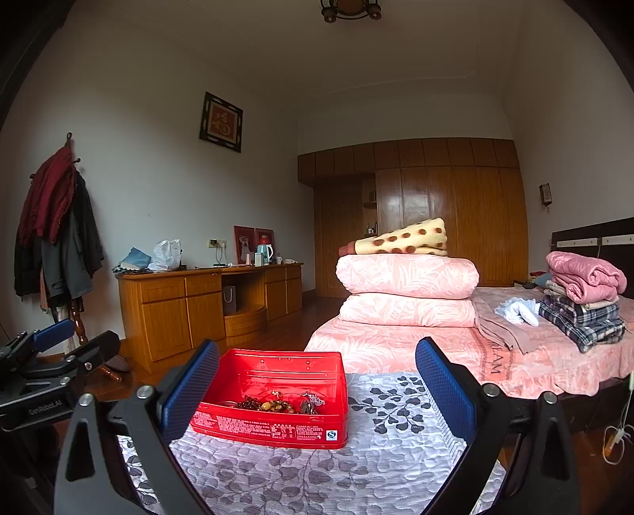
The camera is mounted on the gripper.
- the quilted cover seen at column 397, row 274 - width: 17.8 centimetres.
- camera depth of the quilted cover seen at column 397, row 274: 99.9 centimetres.
